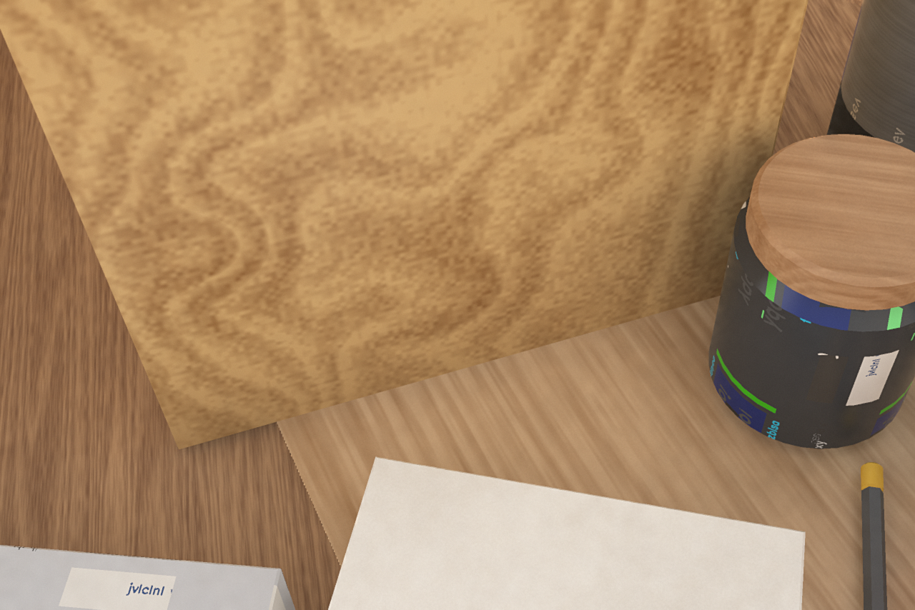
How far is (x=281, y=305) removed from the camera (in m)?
0.394

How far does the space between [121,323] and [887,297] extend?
11.47 inches

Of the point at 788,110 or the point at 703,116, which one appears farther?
the point at 788,110

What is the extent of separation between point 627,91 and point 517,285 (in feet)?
0.288

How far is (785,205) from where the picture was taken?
1.223ft

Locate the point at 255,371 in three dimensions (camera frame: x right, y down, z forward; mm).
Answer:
(-71, 23, 416)

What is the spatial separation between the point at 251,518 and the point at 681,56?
215 mm

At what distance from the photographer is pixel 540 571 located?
0.364 m

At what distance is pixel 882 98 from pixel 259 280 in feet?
0.818

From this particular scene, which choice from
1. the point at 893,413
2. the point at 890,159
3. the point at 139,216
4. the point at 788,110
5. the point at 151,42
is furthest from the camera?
the point at 788,110

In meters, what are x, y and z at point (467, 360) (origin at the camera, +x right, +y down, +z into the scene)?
(0.004, 0.021, 0.451)

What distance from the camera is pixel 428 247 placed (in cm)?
39.5

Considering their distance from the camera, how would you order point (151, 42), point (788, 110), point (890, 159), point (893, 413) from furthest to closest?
point (788, 110) → point (893, 413) → point (890, 159) → point (151, 42)

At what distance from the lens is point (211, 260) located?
0.368 m

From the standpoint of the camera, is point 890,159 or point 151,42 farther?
point 890,159

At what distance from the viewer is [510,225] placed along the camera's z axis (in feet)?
1.312

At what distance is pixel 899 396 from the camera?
1.339ft

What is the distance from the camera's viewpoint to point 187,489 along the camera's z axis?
42.8 cm

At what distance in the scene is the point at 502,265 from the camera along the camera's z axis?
41.5 cm

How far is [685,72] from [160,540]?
0.783 feet

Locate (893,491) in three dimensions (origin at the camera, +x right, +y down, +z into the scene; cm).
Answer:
(15.2, 6.5, 41.3)

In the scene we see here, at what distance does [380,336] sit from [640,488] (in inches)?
4.19
